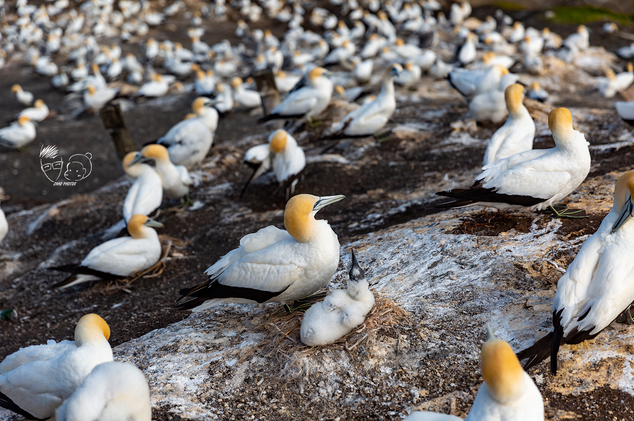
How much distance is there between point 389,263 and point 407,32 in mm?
20304

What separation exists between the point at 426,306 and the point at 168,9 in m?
30.1

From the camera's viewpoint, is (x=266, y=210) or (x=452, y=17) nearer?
(x=266, y=210)

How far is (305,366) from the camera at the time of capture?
312 cm

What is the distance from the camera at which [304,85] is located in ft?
32.2

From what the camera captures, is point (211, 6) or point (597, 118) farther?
point (211, 6)

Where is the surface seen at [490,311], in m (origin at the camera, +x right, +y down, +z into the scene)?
(1.18, 0.69, 3.36)

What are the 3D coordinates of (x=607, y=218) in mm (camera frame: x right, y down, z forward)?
(1814, 50, 3111)

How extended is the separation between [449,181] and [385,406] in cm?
403

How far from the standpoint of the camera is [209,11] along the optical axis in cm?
2867

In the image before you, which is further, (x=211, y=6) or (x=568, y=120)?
(x=211, y=6)

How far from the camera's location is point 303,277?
3518 mm

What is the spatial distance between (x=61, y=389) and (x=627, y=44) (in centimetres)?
2147

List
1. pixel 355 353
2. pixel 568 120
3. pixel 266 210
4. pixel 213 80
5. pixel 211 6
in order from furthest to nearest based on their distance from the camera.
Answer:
1. pixel 211 6
2. pixel 213 80
3. pixel 266 210
4. pixel 568 120
5. pixel 355 353

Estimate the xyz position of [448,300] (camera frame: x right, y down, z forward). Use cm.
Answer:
(94, 64, 354)

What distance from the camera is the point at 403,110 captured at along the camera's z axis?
1055 cm

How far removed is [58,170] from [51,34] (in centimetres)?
1746

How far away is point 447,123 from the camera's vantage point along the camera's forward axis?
30.0 ft

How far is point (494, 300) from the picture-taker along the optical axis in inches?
136

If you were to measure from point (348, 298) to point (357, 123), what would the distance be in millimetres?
5146

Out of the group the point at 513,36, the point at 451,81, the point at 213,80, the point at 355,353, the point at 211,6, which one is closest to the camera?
the point at 355,353

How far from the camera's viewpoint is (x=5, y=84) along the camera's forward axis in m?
20.1

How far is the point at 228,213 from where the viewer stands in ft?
23.5
